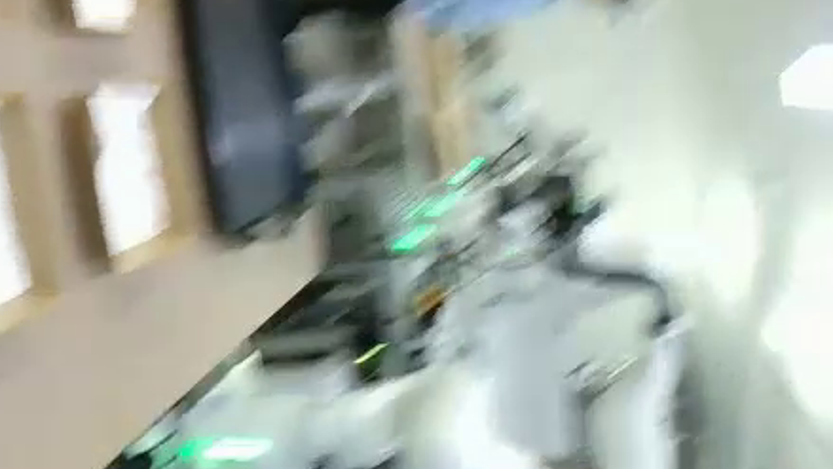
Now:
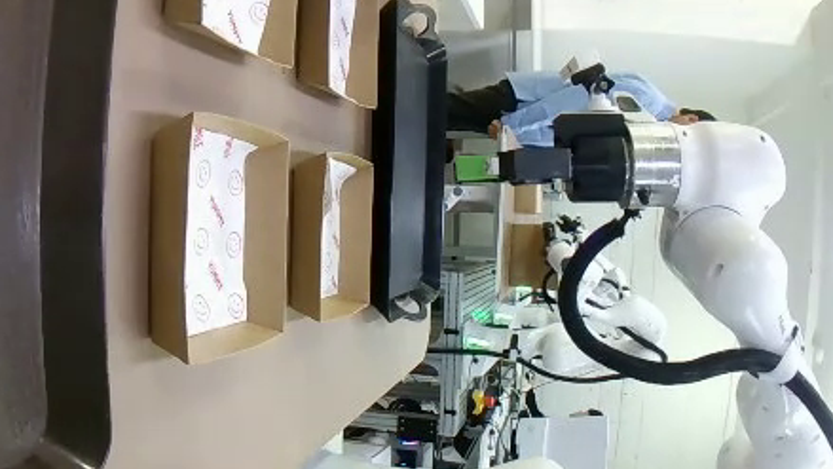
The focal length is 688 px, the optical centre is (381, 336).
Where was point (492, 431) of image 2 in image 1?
[438, 334]
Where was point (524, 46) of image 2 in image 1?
out of view
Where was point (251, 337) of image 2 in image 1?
[25, 311]
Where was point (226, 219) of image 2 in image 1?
out of view
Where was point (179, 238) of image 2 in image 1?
out of view
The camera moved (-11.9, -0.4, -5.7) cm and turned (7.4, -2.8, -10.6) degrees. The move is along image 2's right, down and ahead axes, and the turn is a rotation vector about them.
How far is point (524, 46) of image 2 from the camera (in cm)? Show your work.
Match in image 1: out of view, so can't triangulate
Estimated depth ≈ 386.7 cm
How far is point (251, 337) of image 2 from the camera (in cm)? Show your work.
Match in image 1: (25, 311)
Lens distortion: too large to triangulate
Estimated depth ≈ 47.8 cm
